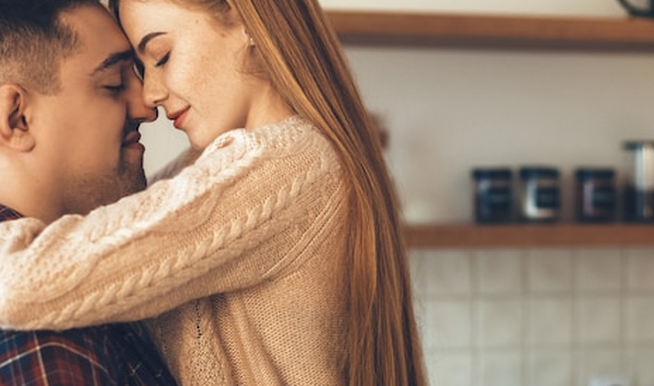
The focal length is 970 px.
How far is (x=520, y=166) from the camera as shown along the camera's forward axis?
2.36 m

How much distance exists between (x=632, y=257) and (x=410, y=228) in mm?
736

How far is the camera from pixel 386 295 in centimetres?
122

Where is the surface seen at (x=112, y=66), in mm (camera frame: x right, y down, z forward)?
(-266, -156, 1189)

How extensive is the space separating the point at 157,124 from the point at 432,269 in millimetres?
751

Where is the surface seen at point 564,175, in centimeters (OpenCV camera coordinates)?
(58, -4, 242)

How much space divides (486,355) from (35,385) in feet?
5.33

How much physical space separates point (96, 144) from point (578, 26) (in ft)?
4.28

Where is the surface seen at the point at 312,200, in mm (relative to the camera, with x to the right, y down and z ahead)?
(-17, 9, 1115)

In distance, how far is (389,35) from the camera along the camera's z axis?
2053mm

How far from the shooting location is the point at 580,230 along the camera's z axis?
2173 millimetres

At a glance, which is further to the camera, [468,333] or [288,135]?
[468,333]

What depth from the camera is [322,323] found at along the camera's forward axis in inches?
46.2

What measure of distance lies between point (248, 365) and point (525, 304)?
1.40m

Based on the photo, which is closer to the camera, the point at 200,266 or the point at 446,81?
the point at 200,266

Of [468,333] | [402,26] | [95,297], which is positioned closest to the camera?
[95,297]

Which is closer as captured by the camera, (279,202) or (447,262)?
(279,202)

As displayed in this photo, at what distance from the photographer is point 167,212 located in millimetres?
988

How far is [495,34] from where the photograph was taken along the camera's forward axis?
208 centimetres

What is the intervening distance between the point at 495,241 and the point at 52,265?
4.40ft

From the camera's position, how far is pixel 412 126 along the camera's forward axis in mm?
2324

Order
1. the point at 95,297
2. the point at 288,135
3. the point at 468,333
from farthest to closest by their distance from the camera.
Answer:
the point at 468,333 > the point at 288,135 > the point at 95,297

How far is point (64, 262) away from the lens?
3.08 ft
